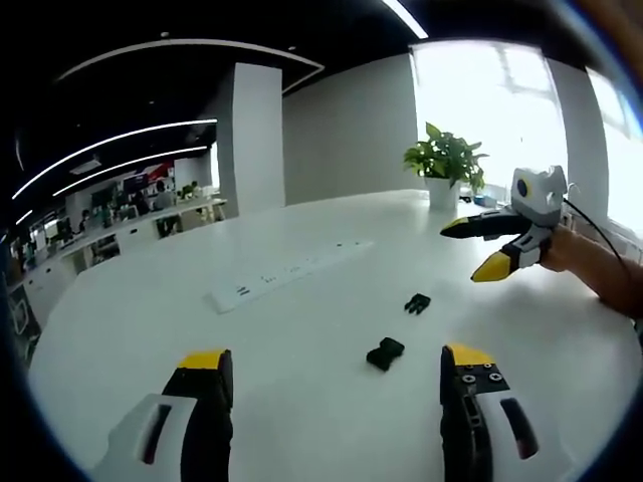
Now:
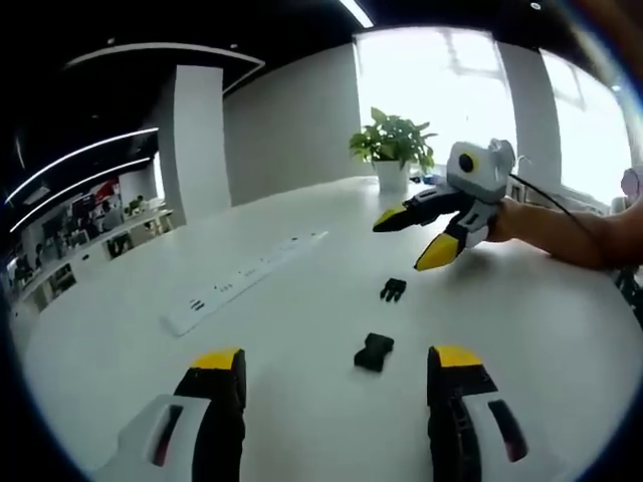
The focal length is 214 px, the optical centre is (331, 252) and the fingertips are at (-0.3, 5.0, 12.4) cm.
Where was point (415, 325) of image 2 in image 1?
[431, 338]
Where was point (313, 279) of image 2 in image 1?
[351, 284]
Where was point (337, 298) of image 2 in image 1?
[366, 304]
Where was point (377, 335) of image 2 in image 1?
[392, 340]
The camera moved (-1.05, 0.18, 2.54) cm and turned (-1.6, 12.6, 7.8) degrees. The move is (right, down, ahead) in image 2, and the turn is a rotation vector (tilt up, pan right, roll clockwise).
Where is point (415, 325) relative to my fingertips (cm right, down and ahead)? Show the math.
In image 1: (431, 338)
Lens distortion: too large to triangulate
Depth ~ 16.1 cm
Right of the camera ~ 7.0 cm
Down from the camera ~ 6.1 cm
From the fingertips = (right, down, depth) - fingertips = (7.0, 6.1, 16.1) - (-0.3, 5.0, 12.4) = (7.3, 1.1, 3.7) cm
If I closed now, would that point be between the fingertips? no
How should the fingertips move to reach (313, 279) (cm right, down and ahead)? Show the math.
In image 1: (351, 284)
Lens distortion: small
With the camera's turn undone = (351, 284) rotated by (1.6, -12.6, -7.8) degrees = (308, 278)
Shift in x = 308 - 313 = -5 px, too small to triangulate
Depth ~ 24.6 cm
Right of the camera = (x - centre x) * depth / focal length = (313 - 331) * 24.6 / 214 = -2.1 cm
Down from the camera = (y - centre y) * depth / focal length = (279 - 252) * 24.6 / 214 = 3.1 cm
From the fingertips = (right, down, depth) - fingertips = (-2.1, 3.1, 24.6) - (-0.3, 5.0, 12.4) = (-1.8, -1.9, 12.2) cm
If I closed now, would that point be between the fingertips? no
